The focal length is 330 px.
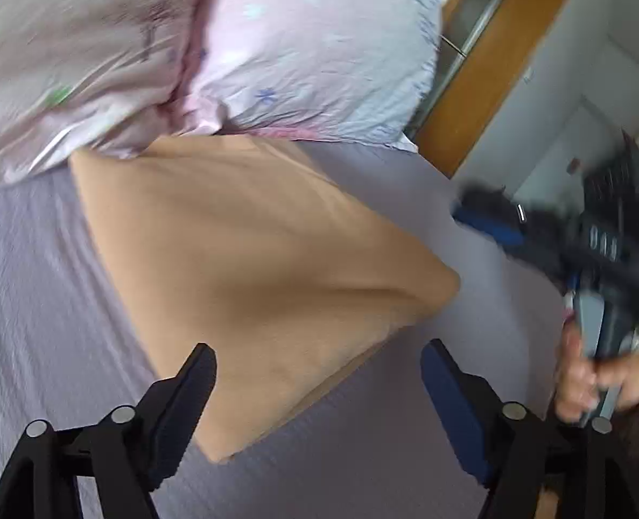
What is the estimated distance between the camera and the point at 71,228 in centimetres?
19.8

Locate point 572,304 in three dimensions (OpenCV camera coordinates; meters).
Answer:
(0.171, 0.030, 0.177)

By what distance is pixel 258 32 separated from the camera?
290 mm

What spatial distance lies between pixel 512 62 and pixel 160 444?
1833 mm

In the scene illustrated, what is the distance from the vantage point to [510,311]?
1.233ft

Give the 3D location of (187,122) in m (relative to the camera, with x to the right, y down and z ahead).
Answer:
(-0.144, -0.150, 0.325)

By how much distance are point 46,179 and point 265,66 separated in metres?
0.25

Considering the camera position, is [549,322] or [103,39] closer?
[103,39]

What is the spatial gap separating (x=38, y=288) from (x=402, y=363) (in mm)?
265

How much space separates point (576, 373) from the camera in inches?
6.57

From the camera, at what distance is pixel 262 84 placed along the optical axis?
337 millimetres

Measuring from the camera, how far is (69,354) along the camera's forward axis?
141 millimetres

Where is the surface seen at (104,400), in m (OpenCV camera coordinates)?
(-0.111, 0.073, 0.136)

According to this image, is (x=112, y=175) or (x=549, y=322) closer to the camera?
(x=112, y=175)

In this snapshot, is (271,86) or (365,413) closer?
(365,413)

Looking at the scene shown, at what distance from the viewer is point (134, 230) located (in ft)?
0.65

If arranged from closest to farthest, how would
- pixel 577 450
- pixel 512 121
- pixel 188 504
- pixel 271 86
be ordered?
pixel 577 450
pixel 188 504
pixel 271 86
pixel 512 121

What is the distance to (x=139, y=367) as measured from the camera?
159mm

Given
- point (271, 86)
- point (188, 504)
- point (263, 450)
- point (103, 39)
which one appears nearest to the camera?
point (188, 504)

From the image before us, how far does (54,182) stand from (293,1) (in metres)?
0.30

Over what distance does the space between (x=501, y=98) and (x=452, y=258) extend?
4.748ft

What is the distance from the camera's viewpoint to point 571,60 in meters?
1.38

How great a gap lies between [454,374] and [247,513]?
0.12m
